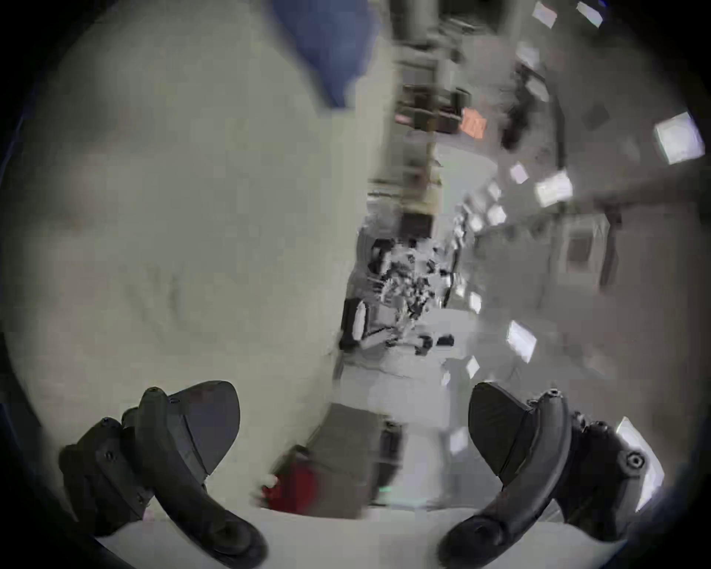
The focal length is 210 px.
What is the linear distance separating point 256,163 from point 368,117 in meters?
0.587

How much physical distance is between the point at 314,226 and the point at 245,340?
1.086ft

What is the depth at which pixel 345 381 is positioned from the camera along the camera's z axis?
9.457ft

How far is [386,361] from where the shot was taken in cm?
350.5

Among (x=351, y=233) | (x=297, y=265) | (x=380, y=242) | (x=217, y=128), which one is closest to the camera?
(x=217, y=128)

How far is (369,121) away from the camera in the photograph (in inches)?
25.09

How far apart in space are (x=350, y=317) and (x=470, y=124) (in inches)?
163.56

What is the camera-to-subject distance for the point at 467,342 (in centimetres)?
550.5

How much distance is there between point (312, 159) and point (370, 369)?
128.80 inches

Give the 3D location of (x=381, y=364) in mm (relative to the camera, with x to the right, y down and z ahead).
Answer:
(439, 1344, 3392)

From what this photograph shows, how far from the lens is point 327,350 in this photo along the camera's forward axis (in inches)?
37.87

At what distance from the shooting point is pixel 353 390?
2.713m

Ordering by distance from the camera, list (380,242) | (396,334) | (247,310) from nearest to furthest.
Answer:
(247,310), (396,334), (380,242)

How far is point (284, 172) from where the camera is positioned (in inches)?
13.92

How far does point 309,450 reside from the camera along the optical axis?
73.2 centimetres

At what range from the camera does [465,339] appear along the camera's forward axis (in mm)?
5523

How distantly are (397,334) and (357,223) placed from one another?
6.509 ft

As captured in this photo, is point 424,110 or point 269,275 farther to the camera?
point 424,110

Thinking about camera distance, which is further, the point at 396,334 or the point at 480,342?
the point at 480,342

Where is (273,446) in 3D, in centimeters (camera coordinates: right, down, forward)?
(-28.9, 56.6, 56.1)

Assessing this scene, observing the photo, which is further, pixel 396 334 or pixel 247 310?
pixel 396 334

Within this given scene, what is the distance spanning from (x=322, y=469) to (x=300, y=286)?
760 millimetres

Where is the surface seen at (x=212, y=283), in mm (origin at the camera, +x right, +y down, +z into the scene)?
(-220, -3, 275)
